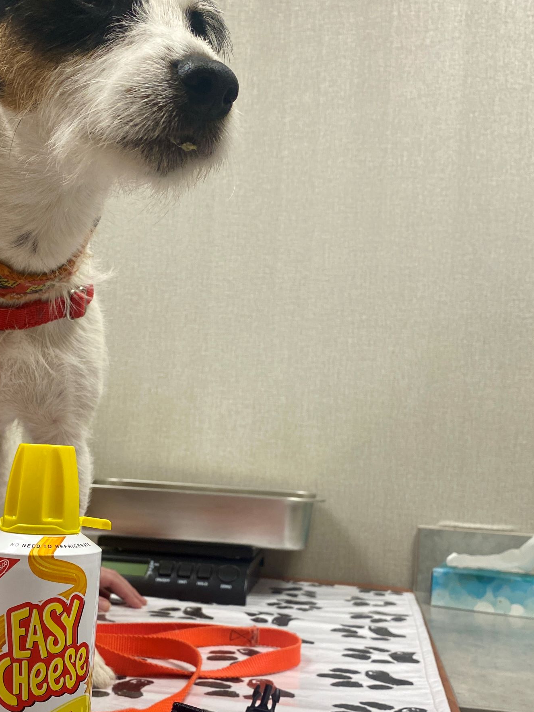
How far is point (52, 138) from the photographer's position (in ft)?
2.41

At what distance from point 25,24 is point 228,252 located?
100 centimetres

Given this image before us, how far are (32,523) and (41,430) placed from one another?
50cm

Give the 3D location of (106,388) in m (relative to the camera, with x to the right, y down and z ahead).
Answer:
(-0.38, 0.08, 1.72)

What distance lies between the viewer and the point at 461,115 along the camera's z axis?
5.54 feet

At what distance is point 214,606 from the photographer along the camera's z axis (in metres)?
1.22

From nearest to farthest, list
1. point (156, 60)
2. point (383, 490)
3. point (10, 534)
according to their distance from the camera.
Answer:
point (10, 534), point (156, 60), point (383, 490)

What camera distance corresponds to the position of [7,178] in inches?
29.0

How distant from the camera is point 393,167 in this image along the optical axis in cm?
169

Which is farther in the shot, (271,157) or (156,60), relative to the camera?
(271,157)

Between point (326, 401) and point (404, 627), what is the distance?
628 mm

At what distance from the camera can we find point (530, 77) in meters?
1.68

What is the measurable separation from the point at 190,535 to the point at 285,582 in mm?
294

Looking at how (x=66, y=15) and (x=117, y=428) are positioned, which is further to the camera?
(x=117, y=428)

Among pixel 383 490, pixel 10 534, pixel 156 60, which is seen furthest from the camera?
pixel 383 490

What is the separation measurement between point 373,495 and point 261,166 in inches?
31.2

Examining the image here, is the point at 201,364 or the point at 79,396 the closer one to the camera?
the point at 79,396

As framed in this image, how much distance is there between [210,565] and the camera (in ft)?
4.32

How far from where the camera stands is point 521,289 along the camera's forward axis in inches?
64.4

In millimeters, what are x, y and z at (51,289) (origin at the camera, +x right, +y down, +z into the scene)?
(-232, -71, 778)

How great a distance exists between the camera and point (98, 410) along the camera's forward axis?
5.70ft

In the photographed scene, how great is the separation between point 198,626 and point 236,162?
1105 mm

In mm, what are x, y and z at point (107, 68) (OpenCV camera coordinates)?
(-156, -279, 729)
